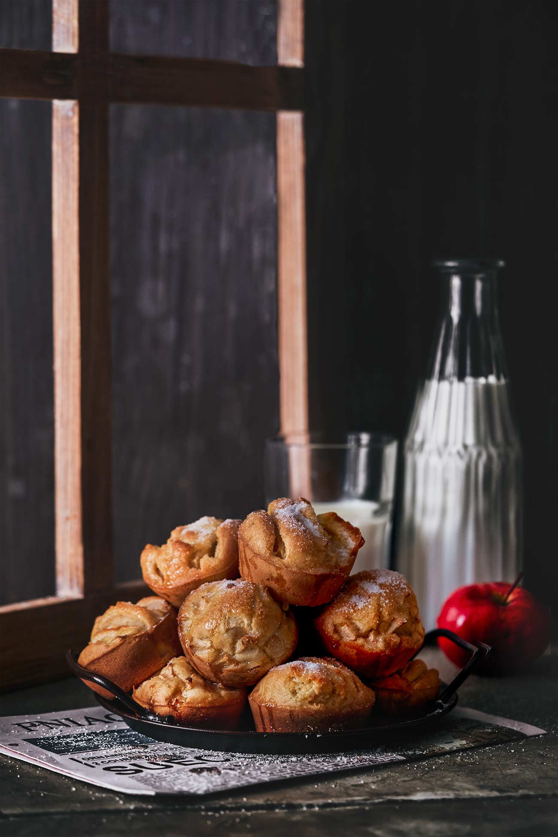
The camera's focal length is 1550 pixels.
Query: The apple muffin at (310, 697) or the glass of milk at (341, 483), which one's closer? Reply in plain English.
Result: Of the glass of milk at (341, 483) and the apple muffin at (310, 697), nearest the camera position is the apple muffin.
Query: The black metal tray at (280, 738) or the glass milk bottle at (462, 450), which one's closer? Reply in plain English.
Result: Of the glass milk bottle at (462, 450) and the black metal tray at (280, 738), nearest the camera position is the black metal tray.
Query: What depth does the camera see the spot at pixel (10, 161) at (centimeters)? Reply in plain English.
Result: From where the picture was taken, the spot at pixel (10, 161) is about 126.7 centimeters away.
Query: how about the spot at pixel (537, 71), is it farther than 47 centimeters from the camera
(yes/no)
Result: yes
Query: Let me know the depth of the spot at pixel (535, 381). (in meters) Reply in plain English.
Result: Along the camera's viewing axis, the spot at pixel (535, 381) is 1.162 meters out.
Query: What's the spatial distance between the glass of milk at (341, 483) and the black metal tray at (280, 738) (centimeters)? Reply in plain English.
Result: The segment joining the glass of milk at (341, 483) and the black metal tray at (280, 738) has a length of 30.8 centimeters.
